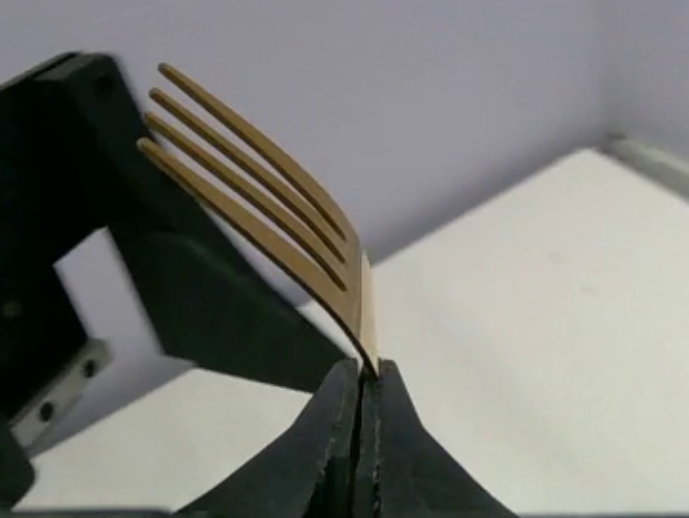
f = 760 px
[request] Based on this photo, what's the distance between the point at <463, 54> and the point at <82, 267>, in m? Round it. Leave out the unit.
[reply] 0.41
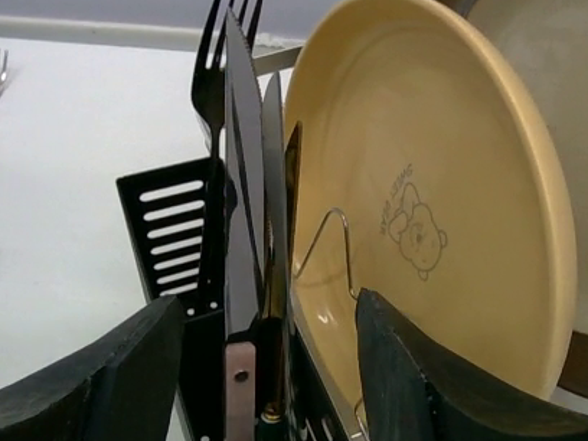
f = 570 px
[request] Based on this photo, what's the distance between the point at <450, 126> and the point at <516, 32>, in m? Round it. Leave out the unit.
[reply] 0.08
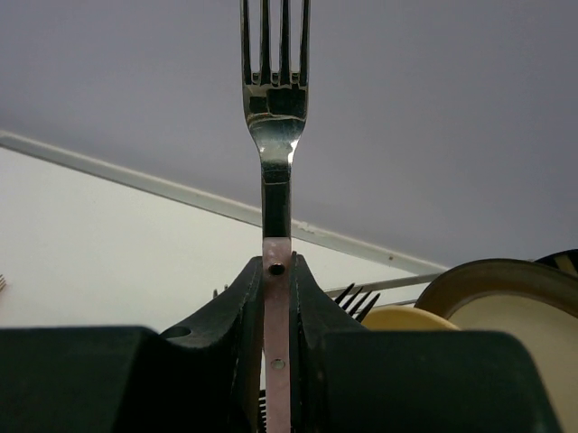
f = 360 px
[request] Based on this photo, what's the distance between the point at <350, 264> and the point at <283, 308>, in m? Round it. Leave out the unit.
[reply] 0.40
